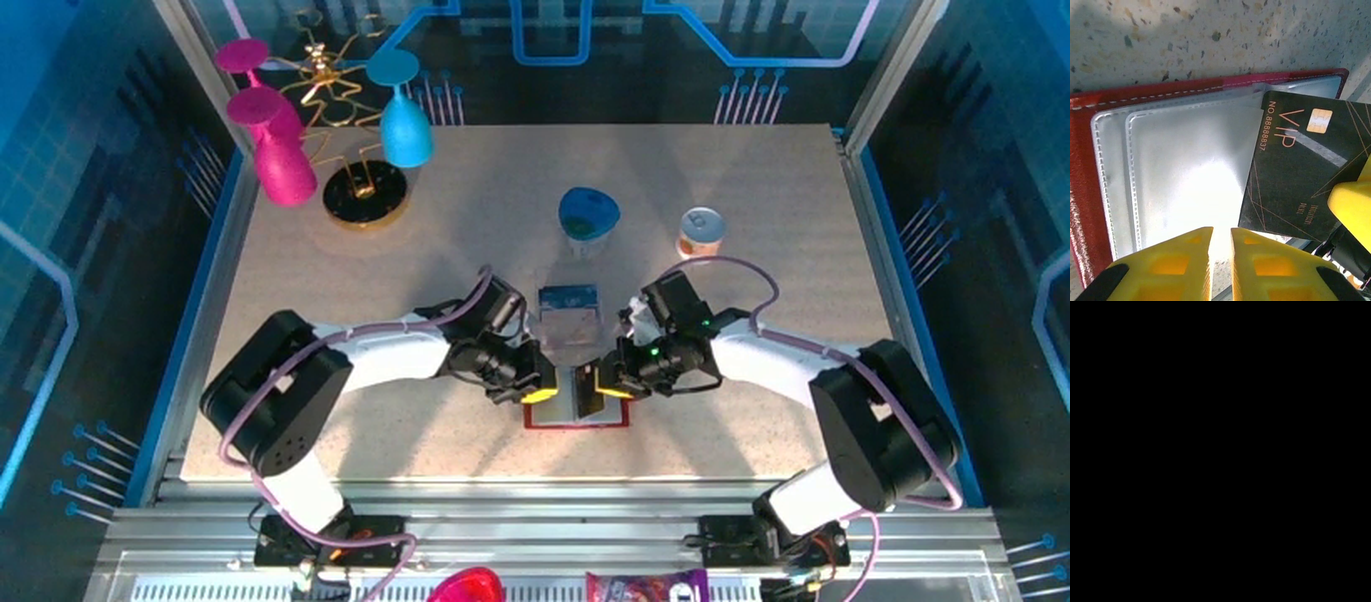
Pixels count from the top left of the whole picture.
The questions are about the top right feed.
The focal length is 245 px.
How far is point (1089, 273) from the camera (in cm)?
8.8
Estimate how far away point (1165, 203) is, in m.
0.093
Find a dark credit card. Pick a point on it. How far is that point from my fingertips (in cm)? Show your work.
Where the fingertips would meet: pixel (1221, 239), depth ~ 9.3 cm
Dark credit card: pixel (1306, 170), depth ~ 11.7 cm
Ahead = object depth - fingertip depth = 11.7 - 9.3 = 2.4 cm
Right of the fingertips ~ 4.1 cm
Down from the fingertips ~ -2.5 cm
Total distance = sqrt(ahead**2 + right**2 + down**2) = sqrt(2.4**2 + 4.1**2 + (-2.5)**2) = 5.4 cm
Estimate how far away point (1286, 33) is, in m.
0.105
